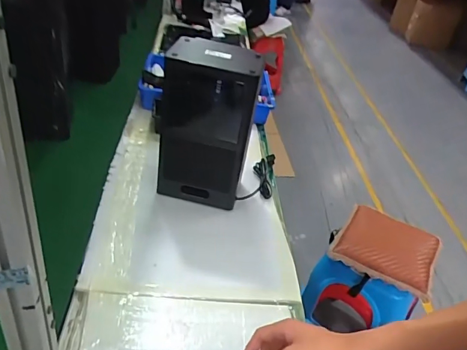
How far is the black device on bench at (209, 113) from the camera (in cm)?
96.0
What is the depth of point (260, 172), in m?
1.110
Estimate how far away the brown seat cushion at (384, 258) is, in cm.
131.6
